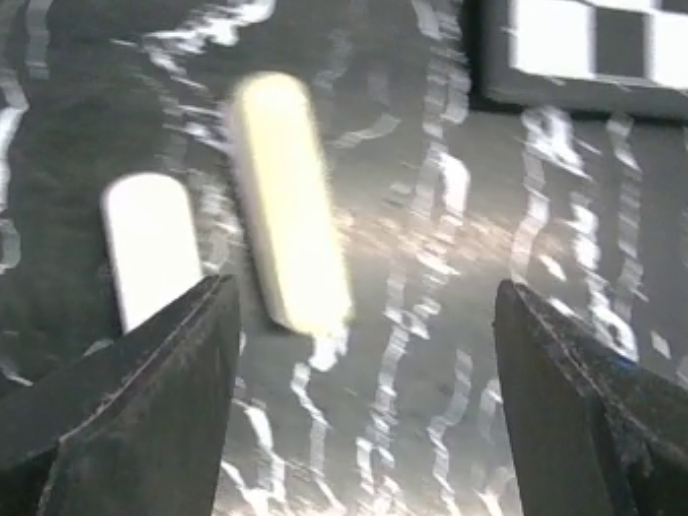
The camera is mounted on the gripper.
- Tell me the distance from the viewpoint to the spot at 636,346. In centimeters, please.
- About 39.0 cm
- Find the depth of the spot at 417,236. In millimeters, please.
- About 367 mm
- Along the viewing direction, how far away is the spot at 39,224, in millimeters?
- About 332 mm
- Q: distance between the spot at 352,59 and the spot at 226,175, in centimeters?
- About 7.9 cm
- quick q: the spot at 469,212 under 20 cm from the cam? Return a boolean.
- False
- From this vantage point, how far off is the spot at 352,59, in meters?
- About 0.362 m
